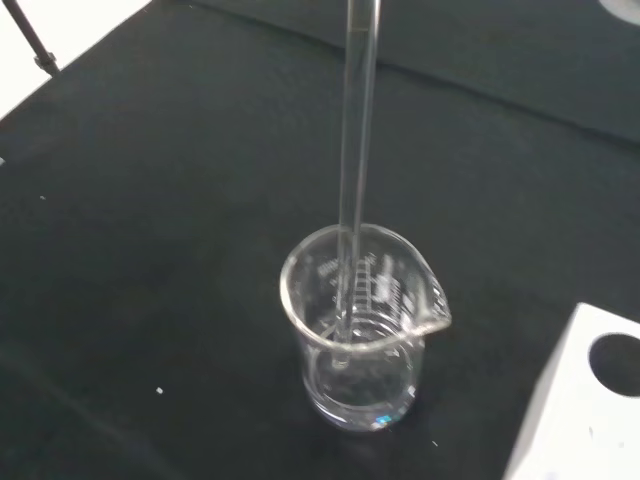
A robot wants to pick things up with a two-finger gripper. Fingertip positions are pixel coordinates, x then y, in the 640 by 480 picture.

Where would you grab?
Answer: [[271, 317], [456, 311]]

